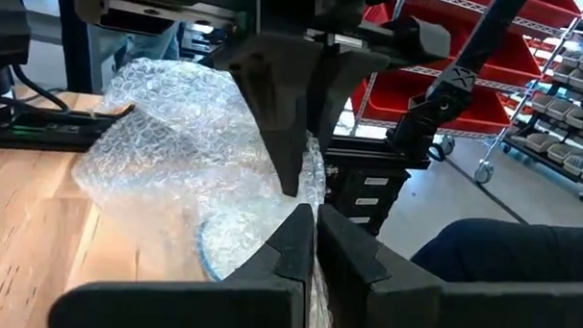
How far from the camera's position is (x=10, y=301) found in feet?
0.71

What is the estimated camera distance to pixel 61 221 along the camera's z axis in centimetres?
28.3

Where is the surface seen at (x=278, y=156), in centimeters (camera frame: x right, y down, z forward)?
(-0.7, -0.4, 17.6)

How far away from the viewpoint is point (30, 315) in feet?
0.69

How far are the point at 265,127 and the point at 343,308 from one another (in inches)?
4.66

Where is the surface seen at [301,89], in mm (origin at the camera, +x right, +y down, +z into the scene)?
(5, -40, 169)

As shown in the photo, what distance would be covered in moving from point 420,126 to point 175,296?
20.80 inches

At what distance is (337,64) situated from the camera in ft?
0.56

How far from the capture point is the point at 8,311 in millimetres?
210

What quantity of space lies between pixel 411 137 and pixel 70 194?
480 mm

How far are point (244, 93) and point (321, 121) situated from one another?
46mm

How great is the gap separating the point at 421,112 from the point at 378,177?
0.13 metres

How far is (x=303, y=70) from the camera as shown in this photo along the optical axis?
0.540 ft

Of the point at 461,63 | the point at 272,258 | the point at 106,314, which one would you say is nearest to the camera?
the point at 106,314

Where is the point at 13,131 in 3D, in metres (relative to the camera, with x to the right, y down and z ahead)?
(-0.324, -0.038, 0.357)

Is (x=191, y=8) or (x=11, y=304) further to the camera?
(x=11, y=304)

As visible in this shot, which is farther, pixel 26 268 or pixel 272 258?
pixel 26 268

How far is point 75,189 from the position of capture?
322 mm

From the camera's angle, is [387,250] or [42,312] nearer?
[387,250]

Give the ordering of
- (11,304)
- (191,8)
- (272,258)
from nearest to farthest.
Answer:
(272,258), (191,8), (11,304)

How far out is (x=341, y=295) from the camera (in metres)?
0.07

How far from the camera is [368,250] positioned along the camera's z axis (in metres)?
0.07

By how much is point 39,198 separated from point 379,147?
1.562 ft
